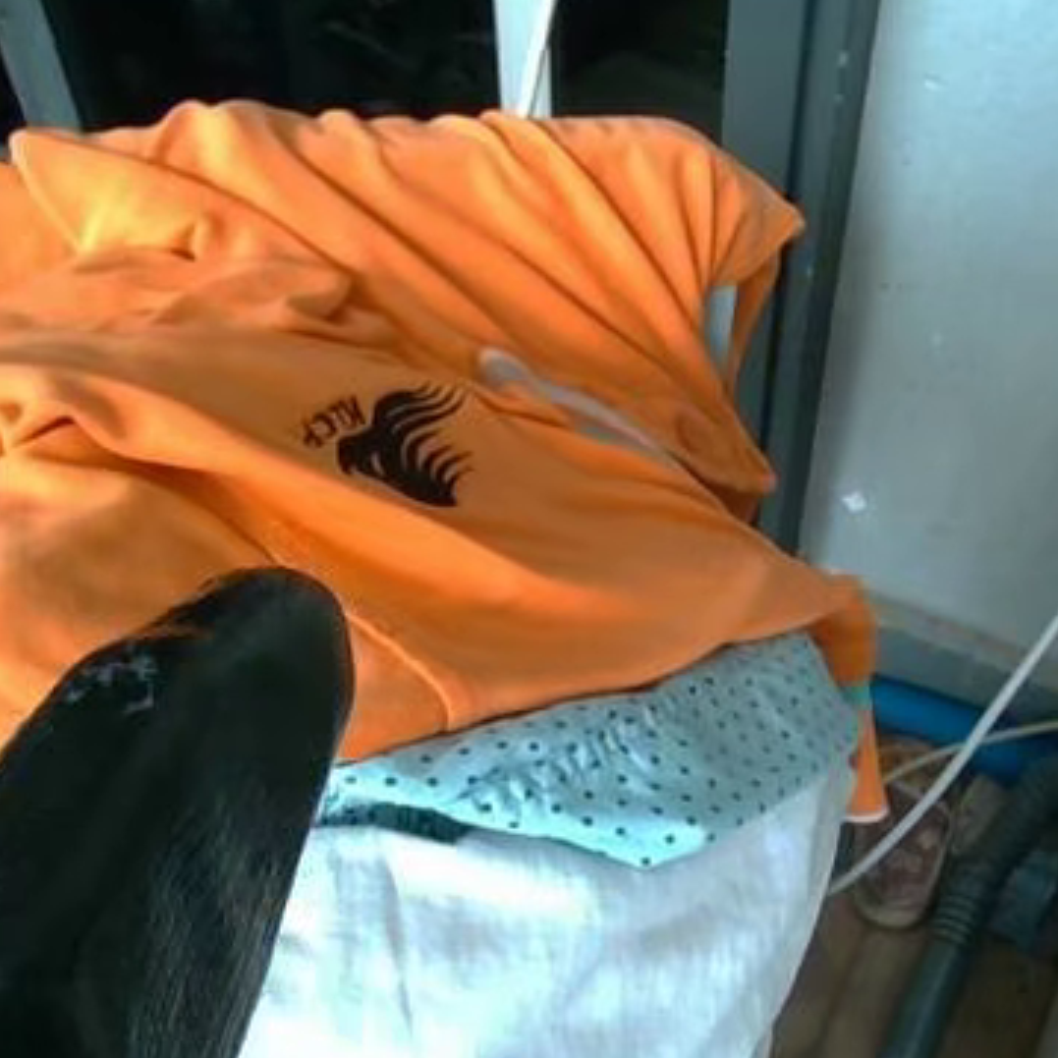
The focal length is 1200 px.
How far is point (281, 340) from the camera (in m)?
0.31
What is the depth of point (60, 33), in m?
1.01
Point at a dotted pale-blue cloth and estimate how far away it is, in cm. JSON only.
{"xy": [611, 761], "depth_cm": 22.4}
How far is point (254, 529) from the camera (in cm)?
23.6
